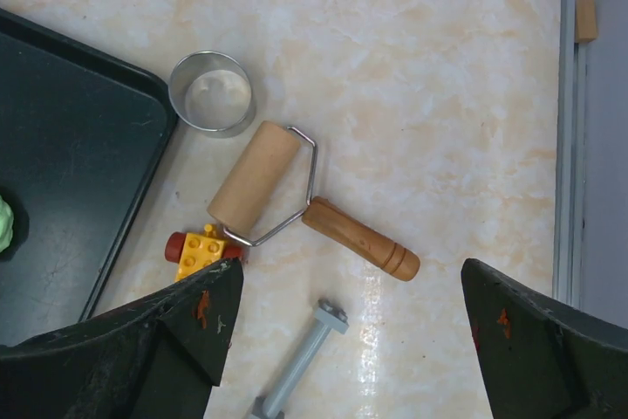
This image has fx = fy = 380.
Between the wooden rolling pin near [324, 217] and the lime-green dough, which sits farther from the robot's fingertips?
the lime-green dough
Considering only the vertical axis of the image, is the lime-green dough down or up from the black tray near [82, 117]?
down
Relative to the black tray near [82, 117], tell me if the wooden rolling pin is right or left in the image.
right
